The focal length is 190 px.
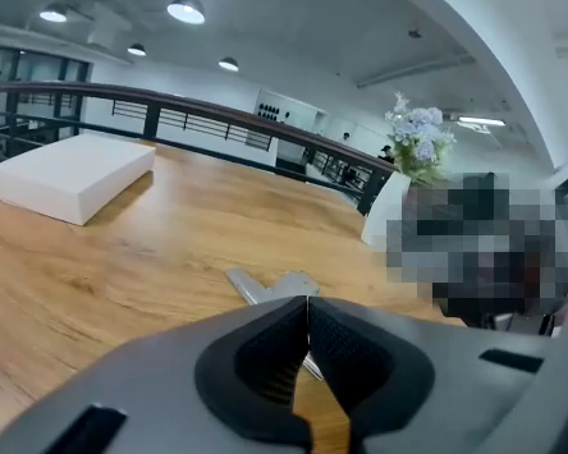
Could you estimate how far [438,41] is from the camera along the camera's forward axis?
170.9 centimetres

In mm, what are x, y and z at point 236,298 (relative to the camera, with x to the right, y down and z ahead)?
(-62, 92, 243)

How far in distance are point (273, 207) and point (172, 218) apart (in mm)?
259

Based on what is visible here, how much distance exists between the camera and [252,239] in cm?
36.8

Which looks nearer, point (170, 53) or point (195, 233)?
point (195, 233)

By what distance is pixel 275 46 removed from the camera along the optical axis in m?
4.155

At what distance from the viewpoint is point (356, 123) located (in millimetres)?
5870

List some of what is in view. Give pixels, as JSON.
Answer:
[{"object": "clip", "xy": [293, 284]}]

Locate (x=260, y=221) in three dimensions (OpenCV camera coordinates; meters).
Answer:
(-0.053, -0.011, 0.434)

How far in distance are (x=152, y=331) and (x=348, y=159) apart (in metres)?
1.045

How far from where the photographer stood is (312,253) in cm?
38.6

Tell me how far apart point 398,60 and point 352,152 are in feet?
14.105

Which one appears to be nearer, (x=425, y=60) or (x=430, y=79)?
(x=425, y=60)

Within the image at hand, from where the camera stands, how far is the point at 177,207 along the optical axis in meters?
0.374

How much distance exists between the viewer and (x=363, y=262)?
408 mm

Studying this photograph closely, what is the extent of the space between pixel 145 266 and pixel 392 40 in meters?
4.660

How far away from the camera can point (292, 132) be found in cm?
86.8

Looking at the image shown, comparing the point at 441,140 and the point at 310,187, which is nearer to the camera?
the point at 441,140
